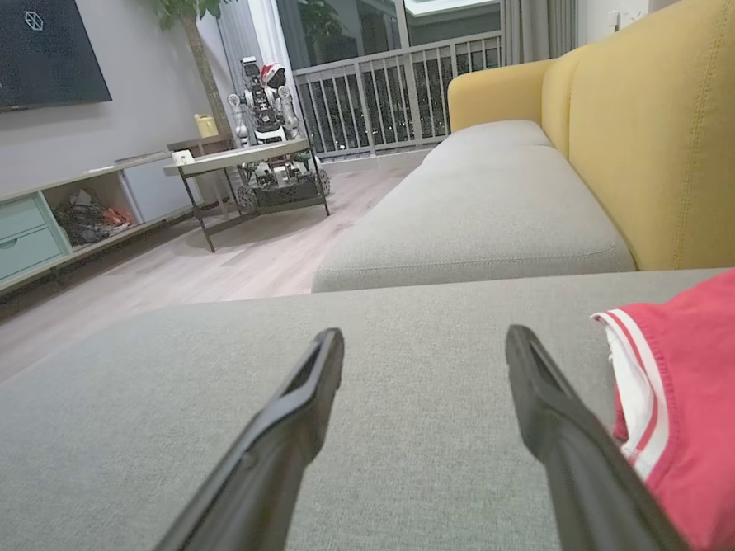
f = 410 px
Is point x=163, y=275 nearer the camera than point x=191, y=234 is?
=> yes
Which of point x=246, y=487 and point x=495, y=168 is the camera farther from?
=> point x=495, y=168
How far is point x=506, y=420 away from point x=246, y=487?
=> 0.7 ft
